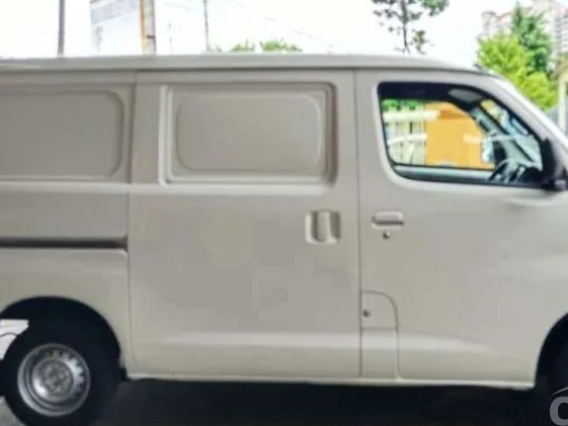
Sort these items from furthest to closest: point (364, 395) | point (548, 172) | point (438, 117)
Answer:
1. point (438, 117)
2. point (364, 395)
3. point (548, 172)

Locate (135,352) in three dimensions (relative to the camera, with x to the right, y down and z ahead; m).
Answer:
(-0.73, 0.69, 4.09)

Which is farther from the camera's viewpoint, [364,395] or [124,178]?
[364,395]

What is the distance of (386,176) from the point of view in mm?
3885

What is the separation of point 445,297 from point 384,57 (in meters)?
1.21

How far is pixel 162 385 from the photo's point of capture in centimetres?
508

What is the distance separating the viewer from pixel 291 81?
394 cm

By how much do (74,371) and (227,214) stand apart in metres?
1.18

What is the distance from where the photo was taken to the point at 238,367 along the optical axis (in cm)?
402

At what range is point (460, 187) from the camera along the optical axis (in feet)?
12.7

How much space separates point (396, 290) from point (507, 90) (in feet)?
3.71

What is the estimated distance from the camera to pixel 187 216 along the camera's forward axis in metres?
3.96

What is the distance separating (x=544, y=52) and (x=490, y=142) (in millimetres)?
24777

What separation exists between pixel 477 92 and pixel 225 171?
1.30 m

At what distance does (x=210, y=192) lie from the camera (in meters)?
3.95

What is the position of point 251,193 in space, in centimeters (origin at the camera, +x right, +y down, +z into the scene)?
(-15, -9, 392)

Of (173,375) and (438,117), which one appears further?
(438,117)

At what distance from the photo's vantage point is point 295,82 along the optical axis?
3941 mm

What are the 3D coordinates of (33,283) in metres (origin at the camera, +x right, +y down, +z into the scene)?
(-1.23, 0.35, 4.09)

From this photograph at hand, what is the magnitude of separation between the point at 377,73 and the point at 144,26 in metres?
4.74

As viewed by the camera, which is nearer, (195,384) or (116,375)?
(116,375)

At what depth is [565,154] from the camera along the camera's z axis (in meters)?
3.82

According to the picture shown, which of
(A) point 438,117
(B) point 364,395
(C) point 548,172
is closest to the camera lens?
(C) point 548,172
